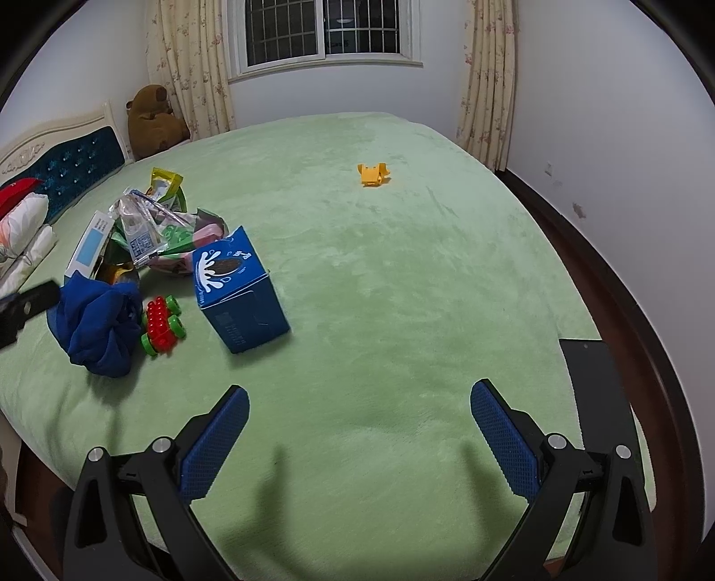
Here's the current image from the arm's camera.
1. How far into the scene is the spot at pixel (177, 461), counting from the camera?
The camera is 58 millimetres from the spot at pixel (177, 461).
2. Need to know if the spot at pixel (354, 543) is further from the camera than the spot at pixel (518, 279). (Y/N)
N.
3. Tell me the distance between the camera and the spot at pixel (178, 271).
The spot at pixel (178, 271) sits about 231 millimetres away.
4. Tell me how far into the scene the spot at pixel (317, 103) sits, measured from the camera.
It's 1644 millimetres away.
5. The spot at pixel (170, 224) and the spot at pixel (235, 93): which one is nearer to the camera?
The spot at pixel (170, 224) is the nearer one.
